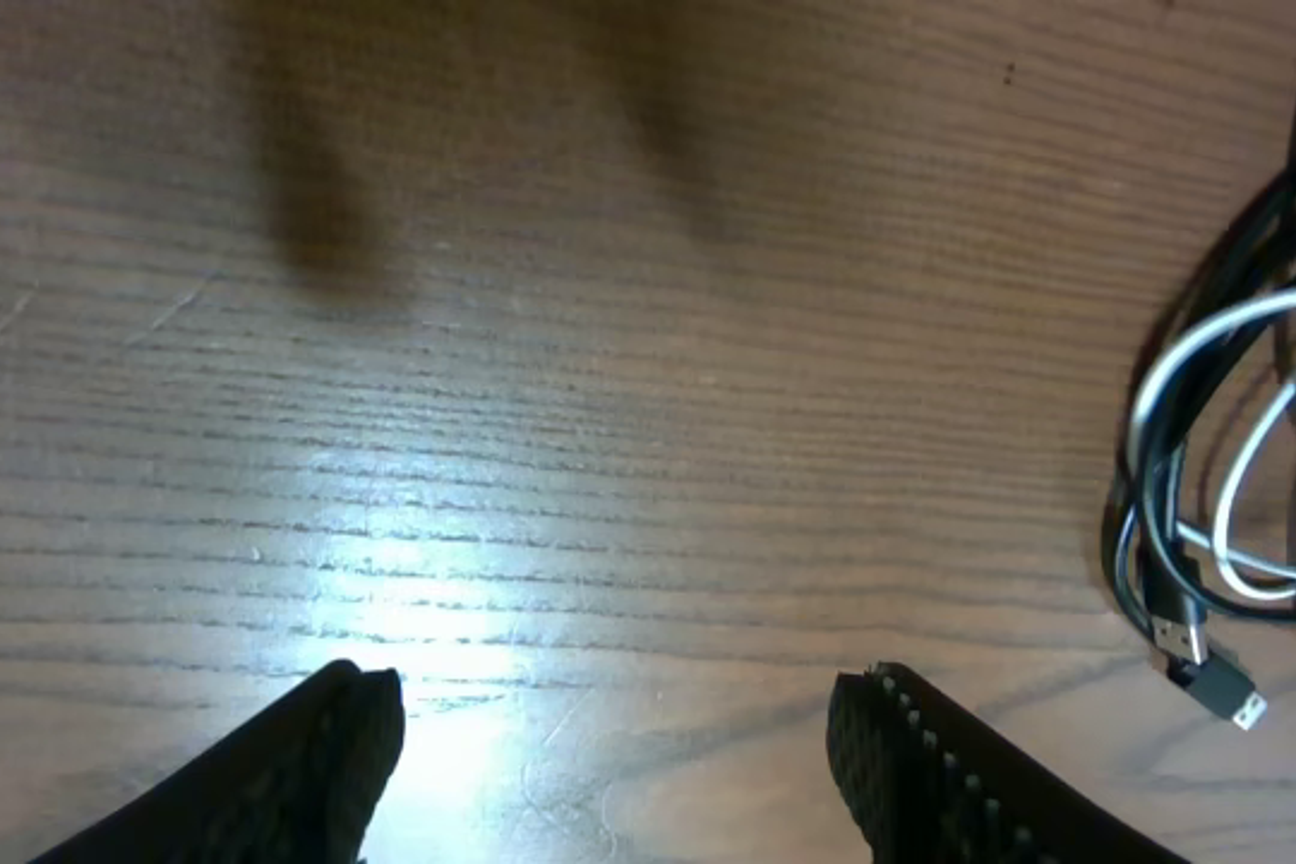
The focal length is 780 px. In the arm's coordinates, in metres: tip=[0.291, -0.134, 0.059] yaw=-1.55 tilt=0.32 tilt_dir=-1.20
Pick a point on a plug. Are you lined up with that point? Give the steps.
Plug: at (1215, 682)
Going straight down, the gripper lands at: (513, 484)
Error right in the picture: about 0.213 m
Error up in the picture: about -0.087 m
Picture right, in the arm's axes = (cos(yaw), sin(yaw)) = (cos(-1.55), sin(-1.55)) = (0.021, -1.000)
Picture up, in the arm's axes = (-sin(yaw), cos(yaw)) = (1.000, 0.021)
Move = error right * picture right + error up * picture up = 0.213 * (0.021, -1.000) + (-0.087) * (1.000, 0.021) = (-0.083, -0.215) m
Goal = tip + move = (0.291, -0.134) + (-0.083, -0.215) = (0.208, -0.349) m
Length of the move = sqrt((-0.083)^2 + (-0.215)^2) = 0.230 m
Lined up (within 0.02 m)? 0.230 >= 0.02, so no
